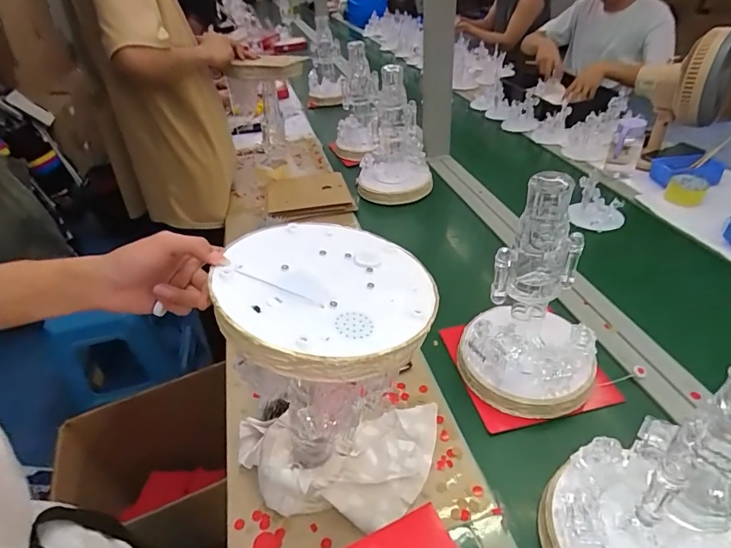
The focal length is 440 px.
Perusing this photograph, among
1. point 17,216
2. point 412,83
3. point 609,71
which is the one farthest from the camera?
point 412,83

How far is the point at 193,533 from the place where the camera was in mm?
859

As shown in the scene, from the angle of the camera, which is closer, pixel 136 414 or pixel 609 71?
pixel 136 414

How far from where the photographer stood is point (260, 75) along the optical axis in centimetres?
122.3

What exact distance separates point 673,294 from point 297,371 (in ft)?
3.003

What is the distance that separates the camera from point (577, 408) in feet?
2.164

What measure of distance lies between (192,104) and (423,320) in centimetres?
92.4

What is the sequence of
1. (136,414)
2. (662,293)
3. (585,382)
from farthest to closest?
1. (136,414)
2. (662,293)
3. (585,382)

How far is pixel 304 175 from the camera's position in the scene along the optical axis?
138.2 centimetres

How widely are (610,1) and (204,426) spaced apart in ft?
6.514

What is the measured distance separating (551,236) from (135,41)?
806 millimetres

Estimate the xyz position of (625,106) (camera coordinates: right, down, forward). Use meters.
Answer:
(0.800, -0.514, 1.350)

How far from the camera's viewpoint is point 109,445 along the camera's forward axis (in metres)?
1.315

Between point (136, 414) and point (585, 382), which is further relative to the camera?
point (136, 414)

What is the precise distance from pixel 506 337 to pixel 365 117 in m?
1.050

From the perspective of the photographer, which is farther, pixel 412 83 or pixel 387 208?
pixel 412 83

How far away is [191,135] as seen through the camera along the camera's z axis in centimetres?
109.2

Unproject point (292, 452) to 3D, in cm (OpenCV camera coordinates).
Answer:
(-9.7, 23.4, 57.7)

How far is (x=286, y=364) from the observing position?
348 mm

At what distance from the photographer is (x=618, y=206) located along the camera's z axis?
3.505 ft

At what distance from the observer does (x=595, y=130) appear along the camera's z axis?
126.4 cm

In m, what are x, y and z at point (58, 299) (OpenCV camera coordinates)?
(-0.268, 0.022, 0.384)

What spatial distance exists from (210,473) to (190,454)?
92mm
